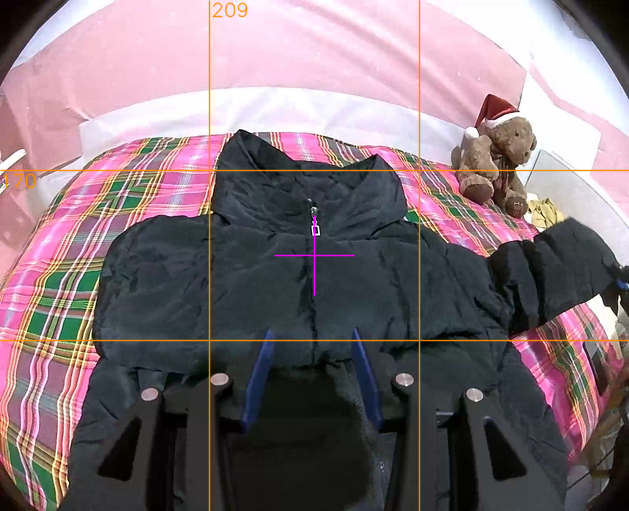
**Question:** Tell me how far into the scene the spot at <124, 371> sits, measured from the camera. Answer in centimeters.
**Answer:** 13.7

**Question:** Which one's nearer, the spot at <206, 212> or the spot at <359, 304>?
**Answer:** spot at <359, 304>

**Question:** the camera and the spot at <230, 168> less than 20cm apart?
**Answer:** No.

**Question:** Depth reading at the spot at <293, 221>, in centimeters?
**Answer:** 30.3

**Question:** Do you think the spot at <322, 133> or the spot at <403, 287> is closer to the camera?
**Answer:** spot at <403, 287>

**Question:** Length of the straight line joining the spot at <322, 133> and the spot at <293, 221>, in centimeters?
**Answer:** 53.3

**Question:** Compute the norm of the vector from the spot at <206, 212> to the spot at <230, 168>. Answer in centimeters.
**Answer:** 8.2

